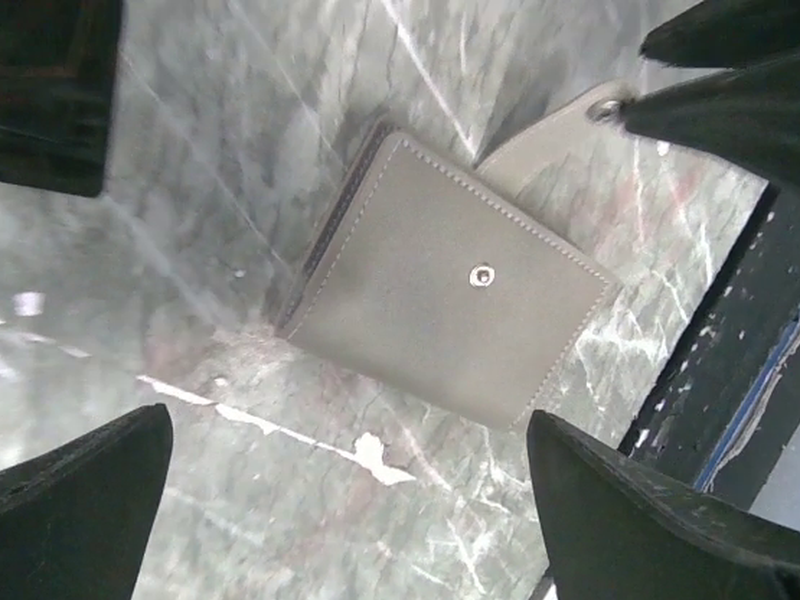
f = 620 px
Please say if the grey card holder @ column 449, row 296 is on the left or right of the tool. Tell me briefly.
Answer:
For the grey card holder, it's right.
